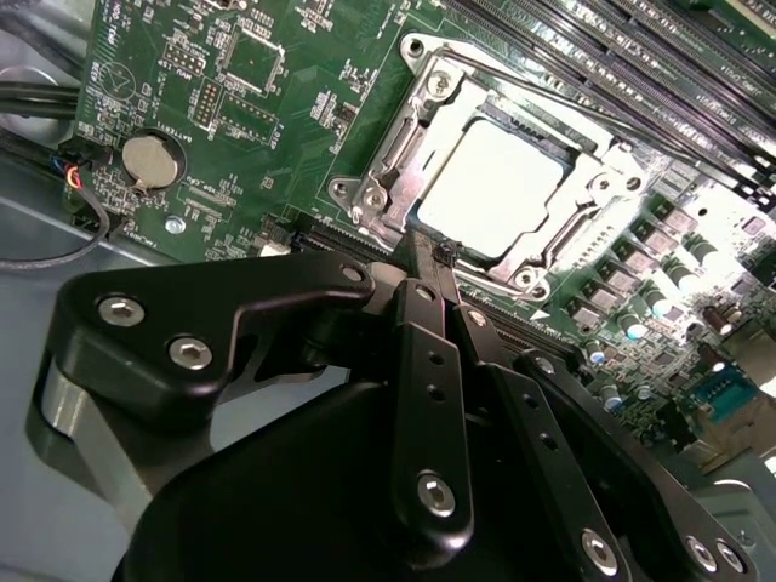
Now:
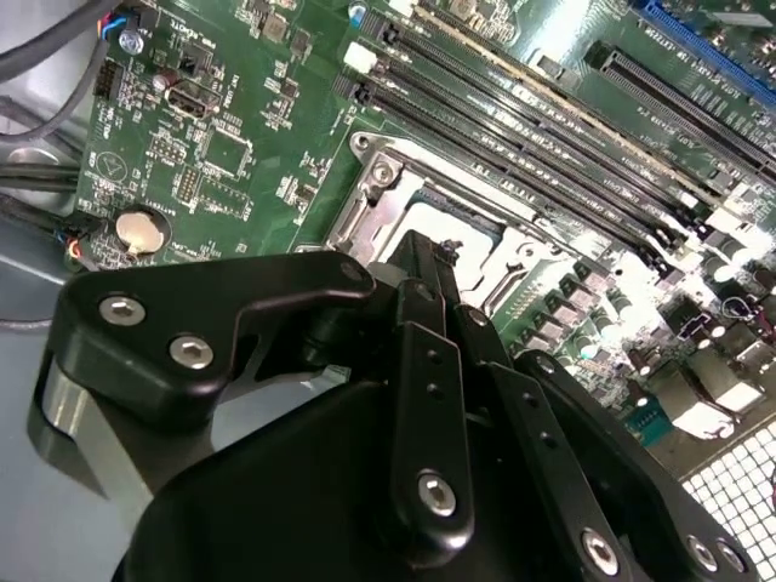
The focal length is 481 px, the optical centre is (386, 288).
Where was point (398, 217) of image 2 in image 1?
[453, 141]
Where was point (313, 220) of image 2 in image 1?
[351, 148]
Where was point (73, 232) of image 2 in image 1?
[72, 157]
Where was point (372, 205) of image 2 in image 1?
[424, 126]
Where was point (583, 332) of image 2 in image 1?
[654, 286]
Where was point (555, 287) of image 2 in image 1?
[626, 232]
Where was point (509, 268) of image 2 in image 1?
[579, 206]
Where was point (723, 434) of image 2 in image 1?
out of view
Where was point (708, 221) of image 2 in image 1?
out of view
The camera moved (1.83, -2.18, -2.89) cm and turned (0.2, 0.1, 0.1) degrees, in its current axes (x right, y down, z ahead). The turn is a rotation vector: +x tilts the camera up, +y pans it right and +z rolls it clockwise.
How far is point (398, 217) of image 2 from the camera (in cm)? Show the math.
In image 1: (453, 141)
Lens distortion: small
Without the rotation = (453, 141) rotated by (-0.2, -0.1, -0.1) degrees = (452, 143)
Disparity in y = 143 - 217 = -74 px
Pixels from centre = 143 - 288 = -145 px
Depth = (focal length * move down - pixels from centre * move ahead) / disparity = (481 * (-2.18) - (-145) * (-2.89)) / (-74) = (-1048.58 - 419.05) / (-74) = -1467.63 / (-74) = 19.8 cm
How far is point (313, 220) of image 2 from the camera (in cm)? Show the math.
In image 1: (351, 148)
Lens distortion: small
Without the rotation = (351, 148) rotated by (-0.2, -0.1, -0.1) degrees = (350, 150)
Disparity in y = 150 - 220 = -70 px
Pixels from centre = 150 - 288 = -138 px
Depth = (focal length * move down - pixels from centre * move ahead) / disparity = (481 * (-2.18) - (-138) * (-2.89)) / (-70) = (-1048.58 - 398.82) / (-70) = -1447.4 / (-70) = 20.7 cm
